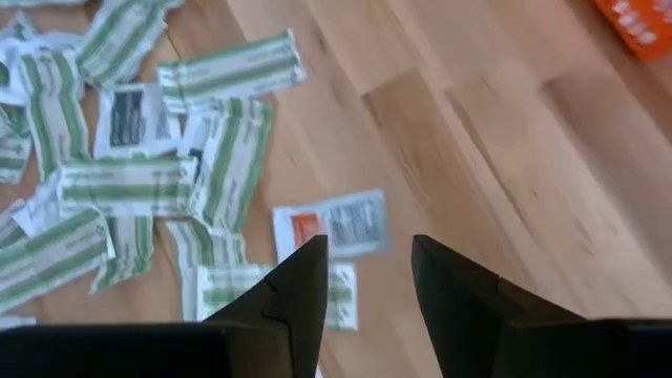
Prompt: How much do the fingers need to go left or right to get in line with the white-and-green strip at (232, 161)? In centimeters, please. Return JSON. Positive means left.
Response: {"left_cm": 7.5}

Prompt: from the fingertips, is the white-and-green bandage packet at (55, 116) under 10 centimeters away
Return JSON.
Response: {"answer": false}

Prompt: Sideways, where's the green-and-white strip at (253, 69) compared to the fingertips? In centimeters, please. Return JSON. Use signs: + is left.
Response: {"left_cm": 6.6}

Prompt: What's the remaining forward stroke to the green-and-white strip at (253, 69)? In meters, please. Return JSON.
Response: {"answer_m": 0.124}

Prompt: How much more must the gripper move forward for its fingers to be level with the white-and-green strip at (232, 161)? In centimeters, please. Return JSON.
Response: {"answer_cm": 9.4}

